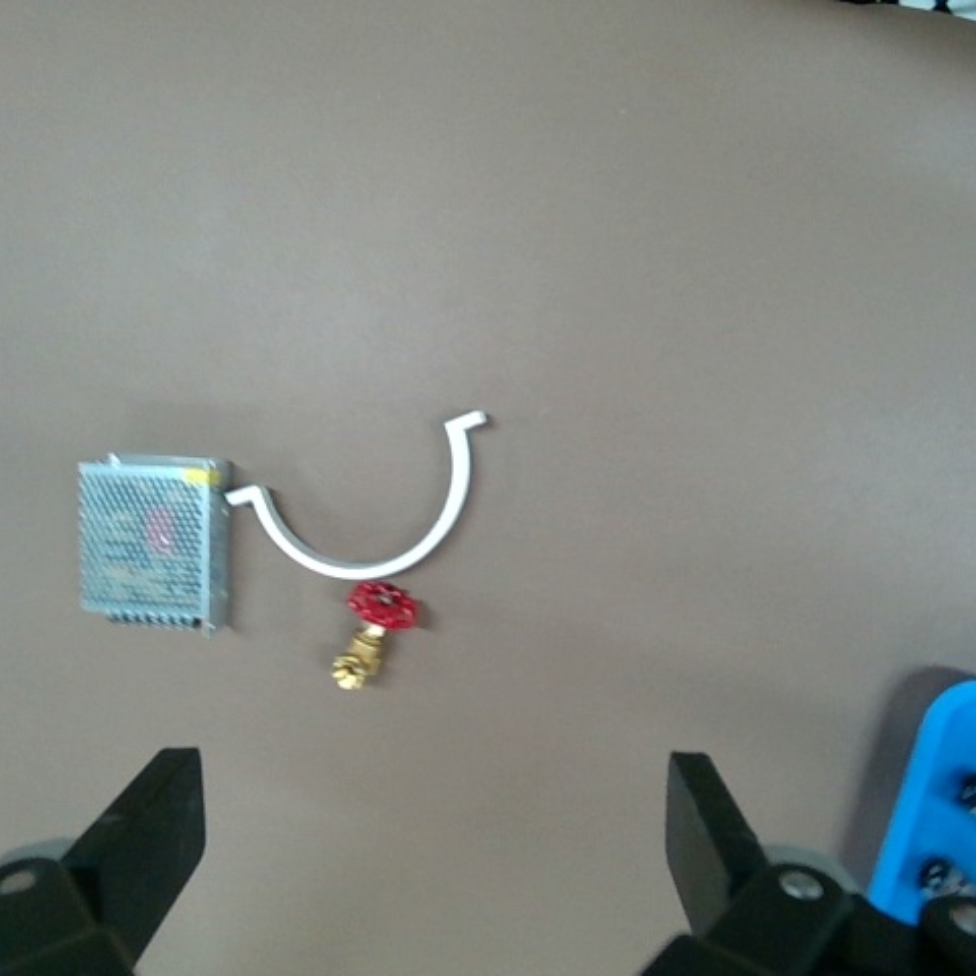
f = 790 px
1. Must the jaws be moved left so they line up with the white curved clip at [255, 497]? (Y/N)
Y
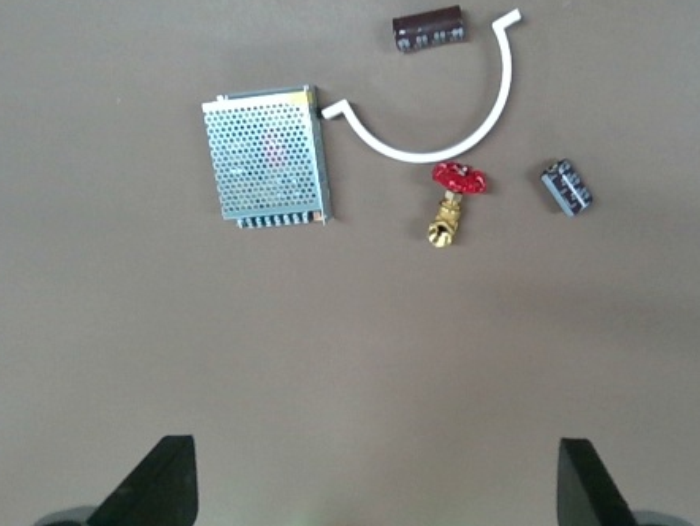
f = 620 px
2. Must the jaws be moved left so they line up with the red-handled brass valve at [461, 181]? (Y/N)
N
